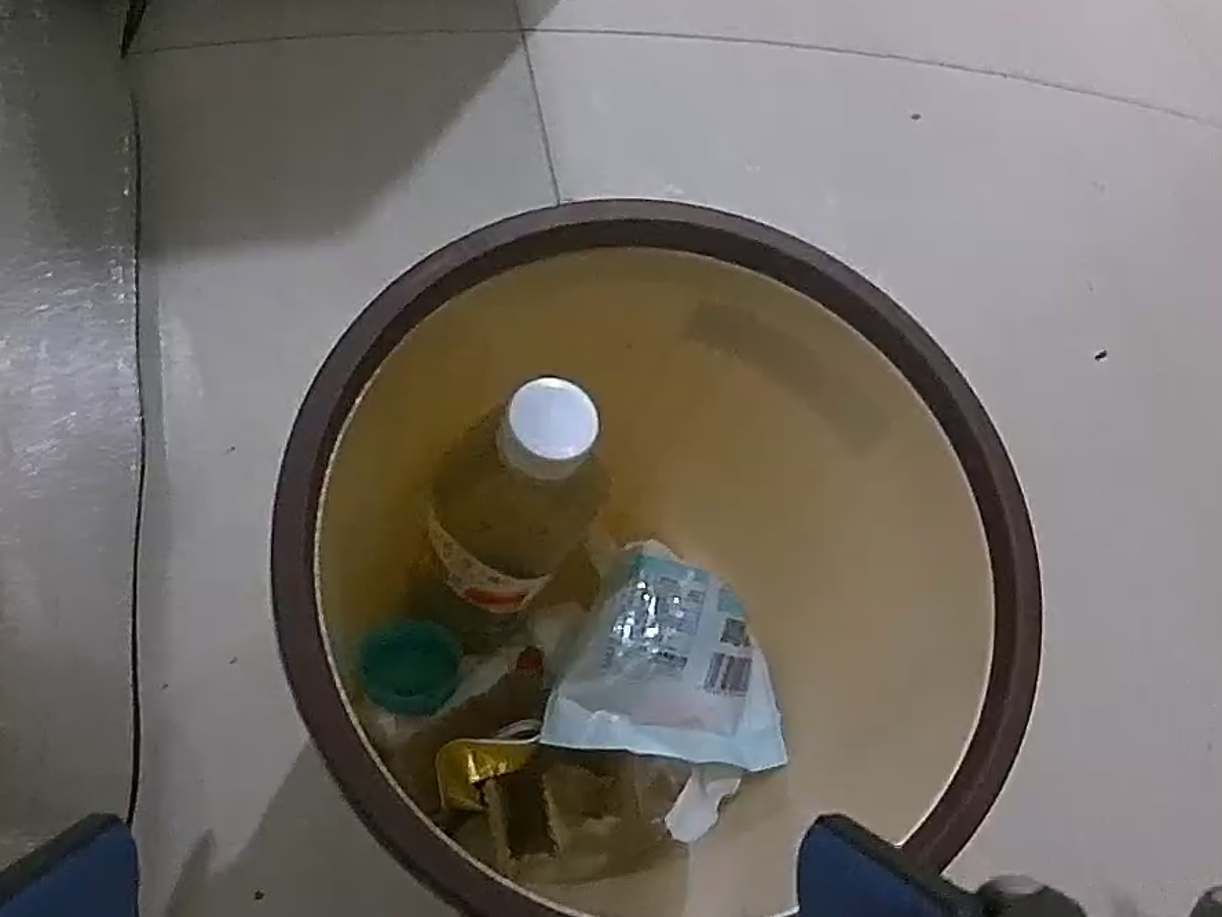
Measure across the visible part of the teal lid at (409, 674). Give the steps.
True size ~ 4.9 cm
Opposite edges: (409, 618), (409, 719)
Apparent size = 719 - 618 = 101 px
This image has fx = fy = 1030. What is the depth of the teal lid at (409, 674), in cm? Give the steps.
Distance from the camera = focal length * true size / apparent size = 1030 * 4.9 / 101 = 50.0 cm
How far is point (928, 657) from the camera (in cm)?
34.9
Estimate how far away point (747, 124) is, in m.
0.679
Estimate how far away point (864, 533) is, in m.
0.392
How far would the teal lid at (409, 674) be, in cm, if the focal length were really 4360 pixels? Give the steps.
Distance from the camera = focal length * true size / apparent size = 4360 * 4.9 / 101 = 211.5 cm
